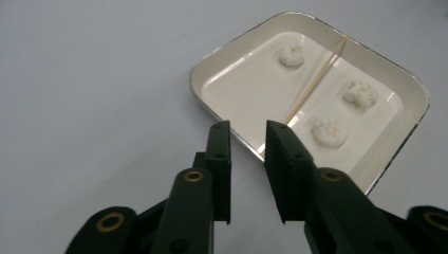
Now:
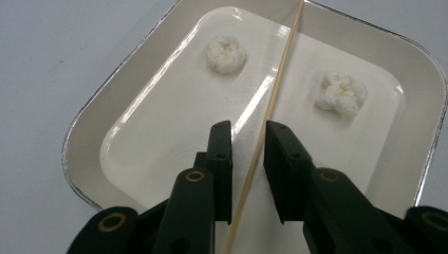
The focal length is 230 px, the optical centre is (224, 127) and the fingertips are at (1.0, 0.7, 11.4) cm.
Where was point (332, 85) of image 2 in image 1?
[356, 85]
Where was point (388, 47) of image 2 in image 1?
[396, 75]
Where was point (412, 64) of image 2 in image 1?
[410, 87]
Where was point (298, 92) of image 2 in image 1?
[332, 88]
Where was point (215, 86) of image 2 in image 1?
[280, 72]
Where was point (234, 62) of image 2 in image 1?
[297, 59]
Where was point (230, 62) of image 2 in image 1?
[295, 59]
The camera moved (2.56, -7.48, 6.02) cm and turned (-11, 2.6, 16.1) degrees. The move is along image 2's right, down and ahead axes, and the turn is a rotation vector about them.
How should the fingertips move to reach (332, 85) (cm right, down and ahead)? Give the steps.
Match in image 1: (356, 85)
Lens distortion: small
With the camera's turn undone = (356, 85) rotated by (11, -2.6, -16.1) degrees = (328, 3)
Disparity in y = 3 - 85 = -82 px
Pixels from centre = 3 - 127 = -124 px
Depth = (focal length * move down - pixels from centre * move ahead) / disparity = (230 * (-7.48) - (-124) * 6.02) / (-82) = (-1720.4 - (-746.48)) / (-82) = -973.92 / (-82) = 11.9 cm
Right of the camera = (x - centre x) * depth / focal length = (332 - 224) * 11.9 / 230 = 5.6 cm
Down from the camera = (y - centre y) * depth / focal length = (85 - 127) * 11.9 / 230 = -2.2 cm
From the fingertips = (right, down, depth) - fingertips = (5.6, -2.2, 11.9) - (1.0, 0.7, 11.4) = (4.6, -2.9, 0.5) cm
Between the fingers? no
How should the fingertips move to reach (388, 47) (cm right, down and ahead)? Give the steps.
Match in image 1: (396, 75)
Lens distortion: small
With the camera's turn undone = (396, 75) rotated by (11, -2.6, -16.1) degrees = (366, -19)
Disparity in y = -19 - 47 = -66 px
Pixels from centre = -19 - 127 = -146 px
Depth = (focal length * move down - pixels from centre * move ahead) / disparity = (230 * (-7.48) - (-146) * 6.02) / (-66) = (-1720.4 - (-878.92)) / (-66) = -841.48 / (-66) = 12.7 cm
Right of the camera ≈ 9.2 cm
Down from the camera ≈ -4.5 cm
From the fingertips = (right, down, depth) - fingertips = (9.2, -4.5, 12.7) - (1.0, 0.7, 11.4) = (8.2, -5.2, 1.3) cm
Between the fingers? no
